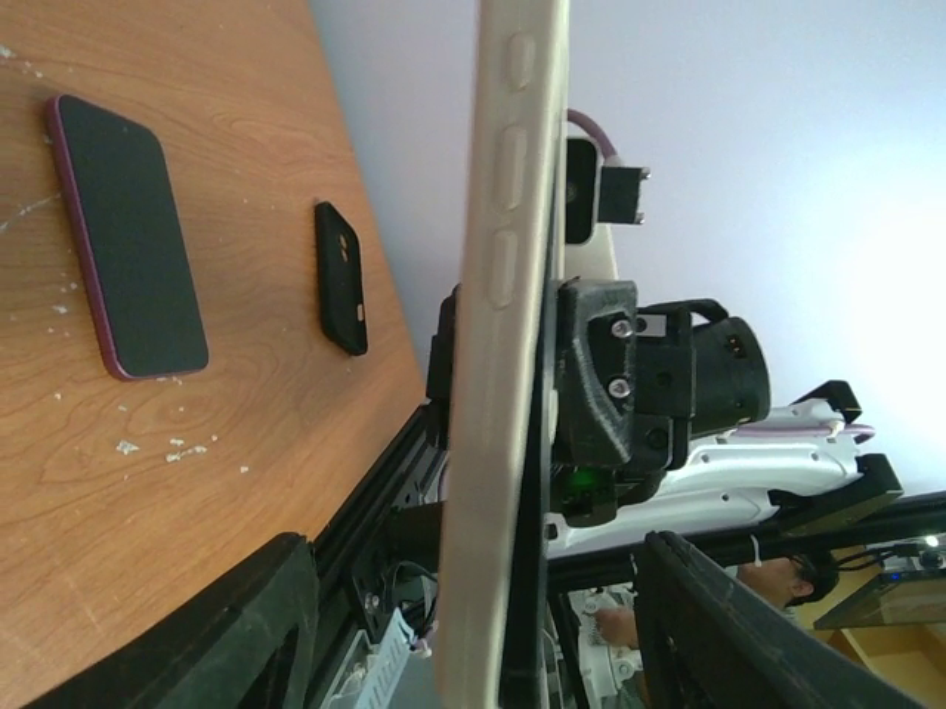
(1) If the arm jogs its gripper a bit to the right in the camera image, does that move it toward or away from the phone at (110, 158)? Return JSON.
Solution: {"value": "away from"}
(2) Sweeping your eyes across from the left edge, would the phone be seen before or after the midpoint? Return JSON.
Solution: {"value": "before"}
